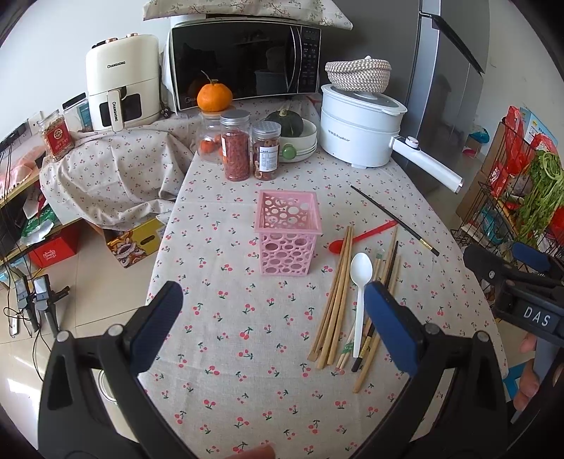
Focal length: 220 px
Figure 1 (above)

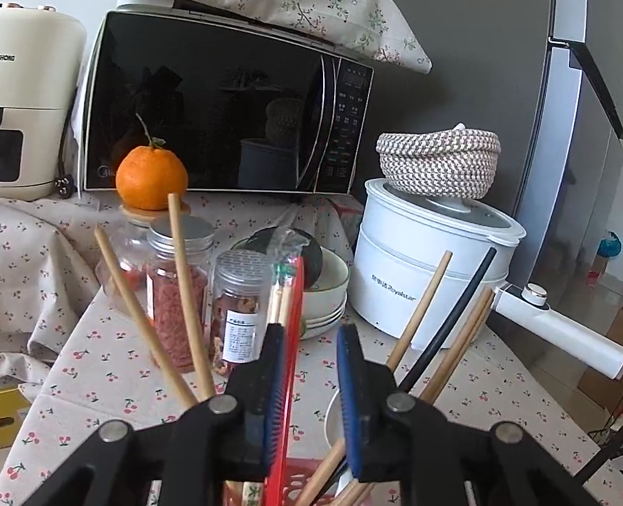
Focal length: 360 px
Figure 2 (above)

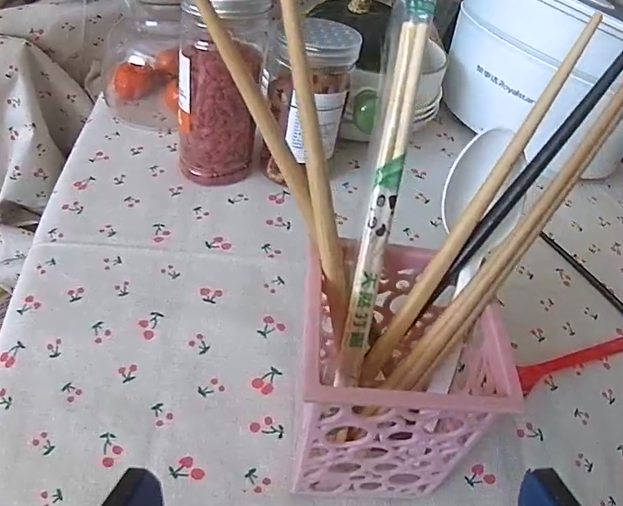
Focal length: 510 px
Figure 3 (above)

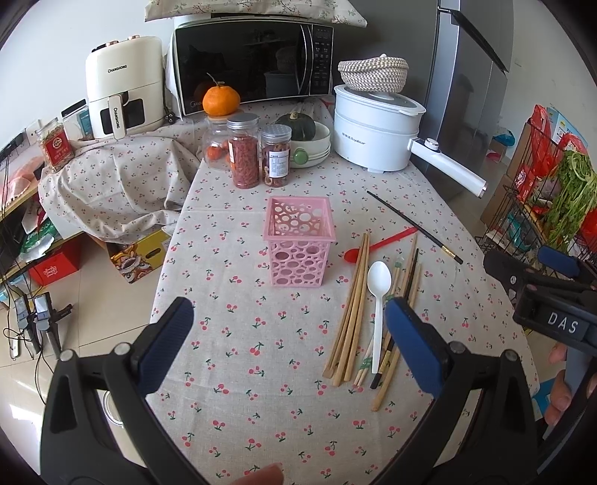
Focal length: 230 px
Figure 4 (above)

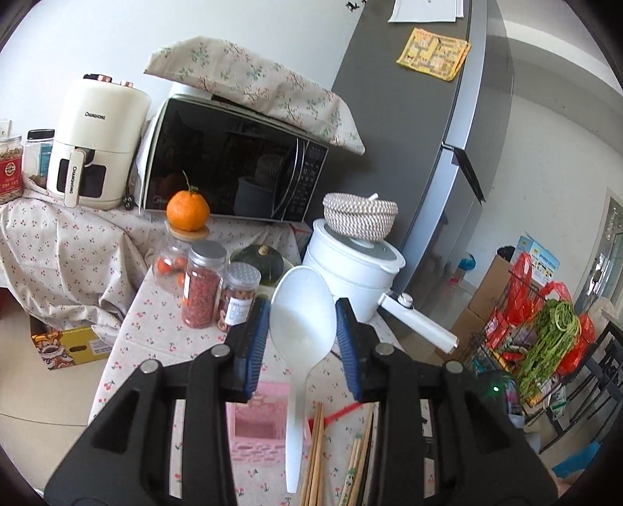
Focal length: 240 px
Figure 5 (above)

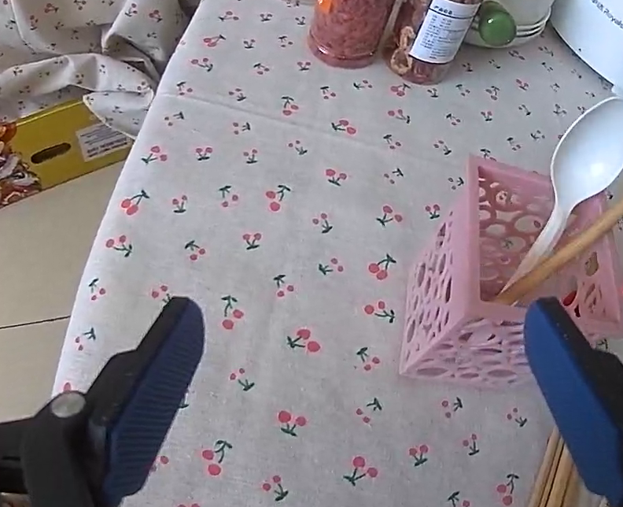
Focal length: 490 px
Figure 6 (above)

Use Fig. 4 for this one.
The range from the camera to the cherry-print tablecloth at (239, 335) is 10.0 inches.
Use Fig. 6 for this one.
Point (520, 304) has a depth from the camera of 8.5 inches.
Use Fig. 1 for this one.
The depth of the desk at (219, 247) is 13.5 inches.
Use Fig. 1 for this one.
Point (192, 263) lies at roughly 12.5 inches from the camera.
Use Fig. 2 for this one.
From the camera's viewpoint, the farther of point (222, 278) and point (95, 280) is point (95, 280).
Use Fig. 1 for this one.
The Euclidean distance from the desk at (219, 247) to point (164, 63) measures 21.0 inches.
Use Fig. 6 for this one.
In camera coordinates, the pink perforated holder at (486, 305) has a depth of 6.5 inches.
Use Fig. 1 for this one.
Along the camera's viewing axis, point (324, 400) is 7.2 inches out.
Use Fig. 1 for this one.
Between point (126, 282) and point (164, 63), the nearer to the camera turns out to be point (164, 63).
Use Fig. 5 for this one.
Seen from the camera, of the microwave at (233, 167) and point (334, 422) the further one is the microwave at (233, 167).
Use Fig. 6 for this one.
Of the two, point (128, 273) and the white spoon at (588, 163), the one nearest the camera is the white spoon at (588, 163).
